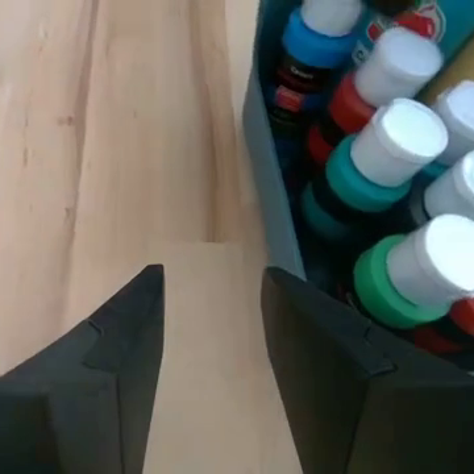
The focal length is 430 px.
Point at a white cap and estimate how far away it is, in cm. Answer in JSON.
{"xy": [444, 262], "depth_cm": 13.2}
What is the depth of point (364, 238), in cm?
19.2
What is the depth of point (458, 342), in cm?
16.6
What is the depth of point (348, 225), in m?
0.186
